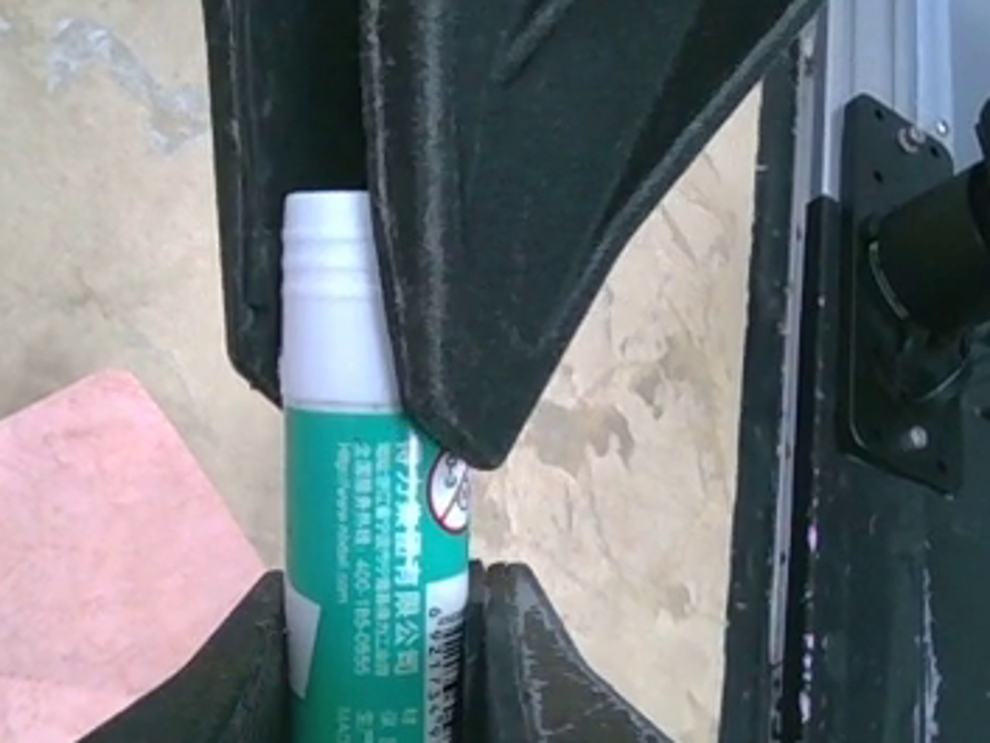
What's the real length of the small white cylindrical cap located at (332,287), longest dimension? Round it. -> 2cm
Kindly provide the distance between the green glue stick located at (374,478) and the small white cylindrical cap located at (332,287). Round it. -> 2cm
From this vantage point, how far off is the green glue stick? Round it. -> 12cm
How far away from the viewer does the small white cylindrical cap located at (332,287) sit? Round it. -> 12cm
